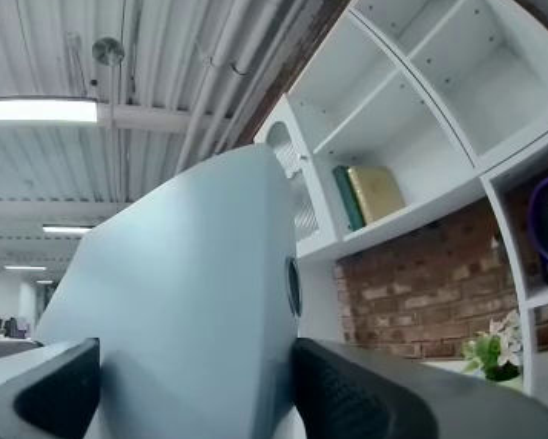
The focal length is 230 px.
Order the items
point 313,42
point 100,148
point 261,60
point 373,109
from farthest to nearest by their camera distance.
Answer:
1. point 100,148
2. point 261,60
3. point 313,42
4. point 373,109

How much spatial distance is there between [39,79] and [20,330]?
3754 millimetres

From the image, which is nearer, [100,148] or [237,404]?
[237,404]

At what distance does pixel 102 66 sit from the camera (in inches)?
53.04

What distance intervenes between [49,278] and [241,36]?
5434mm

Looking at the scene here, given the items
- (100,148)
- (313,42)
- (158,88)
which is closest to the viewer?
(313,42)

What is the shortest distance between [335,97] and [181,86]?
58.38 inches

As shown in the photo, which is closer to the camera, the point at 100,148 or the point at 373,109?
the point at 373,109

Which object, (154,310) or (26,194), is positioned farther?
(26,194)

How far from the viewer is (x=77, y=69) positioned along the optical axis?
4.122 ft

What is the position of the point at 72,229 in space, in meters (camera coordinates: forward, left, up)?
(2.936, 3.323, -0.137)

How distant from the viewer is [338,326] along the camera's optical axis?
101.2 centimetres

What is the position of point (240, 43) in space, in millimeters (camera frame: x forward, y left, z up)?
(1308, 140, 1119)

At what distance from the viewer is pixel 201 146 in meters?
2.08

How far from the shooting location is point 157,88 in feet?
5.83

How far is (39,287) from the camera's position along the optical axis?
3020 millimetres

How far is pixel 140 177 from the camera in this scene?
2912 mm

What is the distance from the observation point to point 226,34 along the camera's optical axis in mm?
1169

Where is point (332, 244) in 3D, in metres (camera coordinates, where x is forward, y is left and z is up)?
(0.780, -0.189, -0.080)

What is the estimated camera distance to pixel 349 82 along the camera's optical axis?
0.95m

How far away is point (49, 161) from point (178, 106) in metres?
1.93

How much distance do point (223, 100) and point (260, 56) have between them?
1.373 feet

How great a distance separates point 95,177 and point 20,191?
143.6 centimetres
